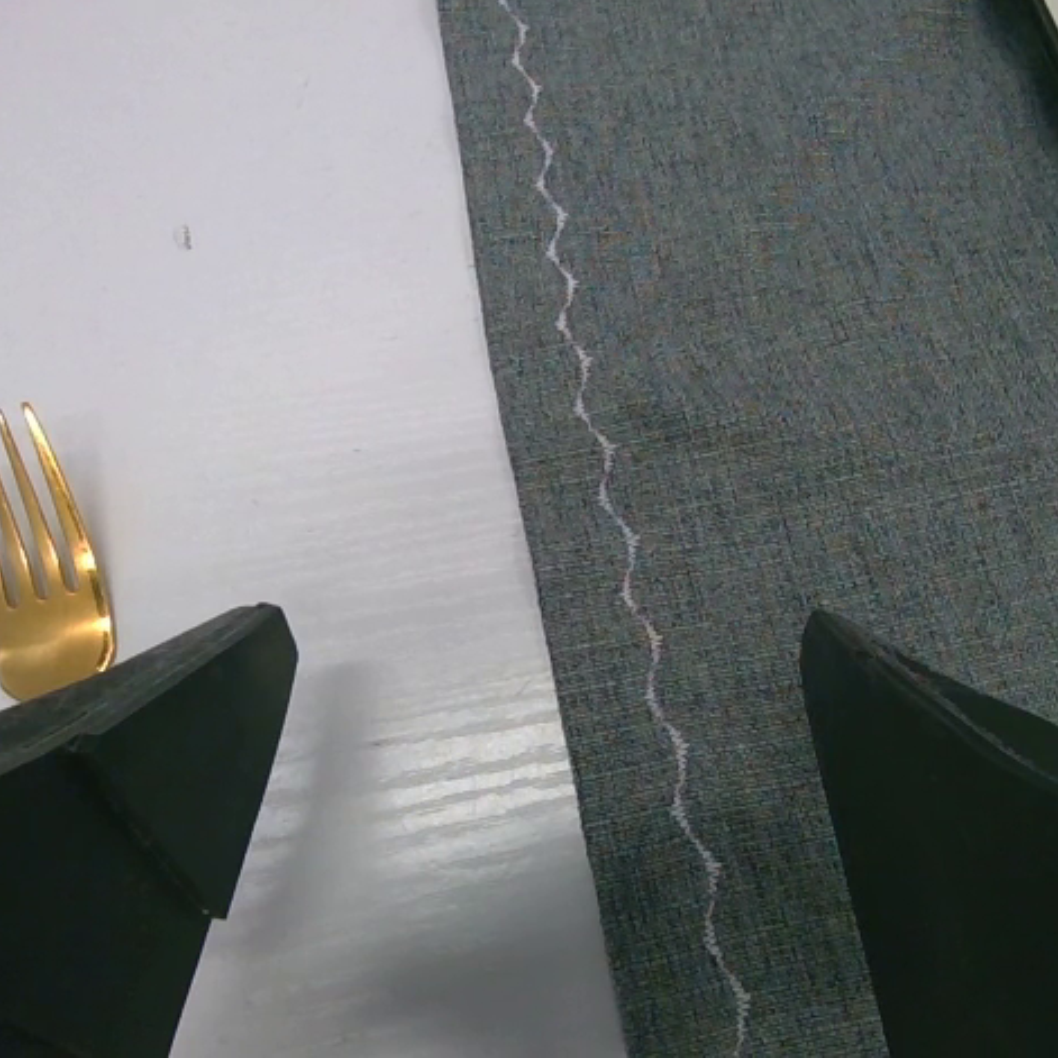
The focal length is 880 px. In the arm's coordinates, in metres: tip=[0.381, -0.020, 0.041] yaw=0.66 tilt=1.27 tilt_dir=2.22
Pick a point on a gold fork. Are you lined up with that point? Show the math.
Gold fork: at (52, 634)
Spot straight below the gripper: (544, 662)
Gap right in the picture ≈ -0.100 m
Gap up in the picture ≈ 0.004 m
Picture right, in the arm's axes = (cos(yaw), sin(yaw)) = (cos(0.66), sin(0.66)) = (0.790, 0.613)
Picture up, in the arm's axes = (-sin(yaw), cos(yaw)) = (-0.613, 0.790)
Move = gap right · picture right + gap up · picture up = -0.100 · (0.790, 0.613) + 0.004 · (-0.613, 0.790) = (-0.081, -0.058) m
New position = tip + move = (0.381, -0.020) + (-0.081, -0.058) = (0.300, -0.078) m
Length of the move = √((-0.081)² + (-0.058)²) = 0.100 m
Lined up (within 0.02 m)? 0.100 ≥ 0.02, so no
